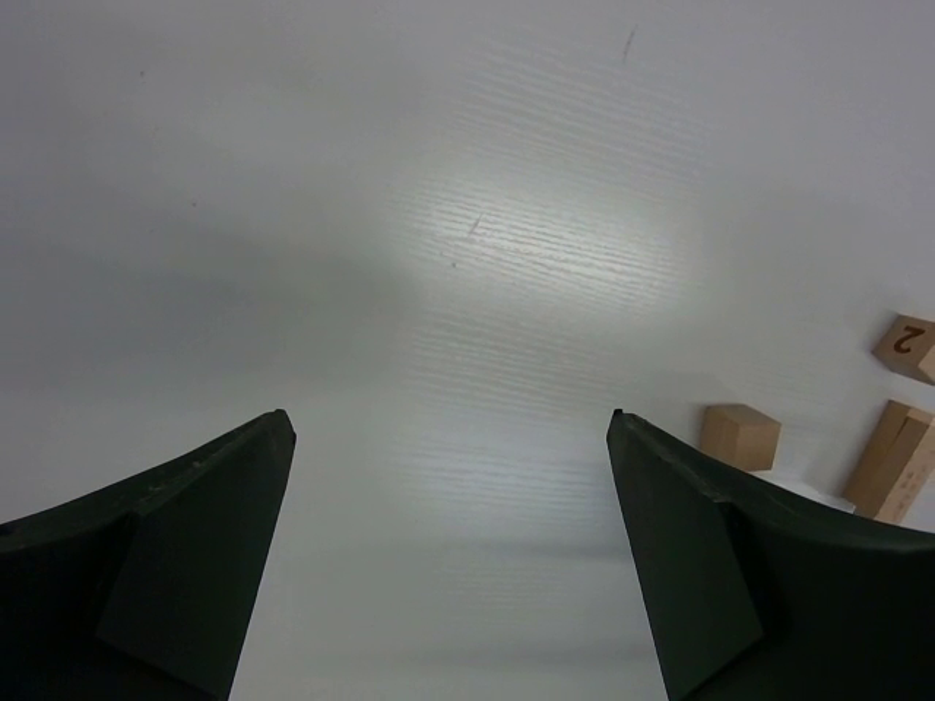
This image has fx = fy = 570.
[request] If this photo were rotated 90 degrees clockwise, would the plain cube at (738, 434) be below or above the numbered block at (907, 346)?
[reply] Above.
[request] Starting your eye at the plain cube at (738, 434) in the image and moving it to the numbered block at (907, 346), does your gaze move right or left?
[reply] Right.
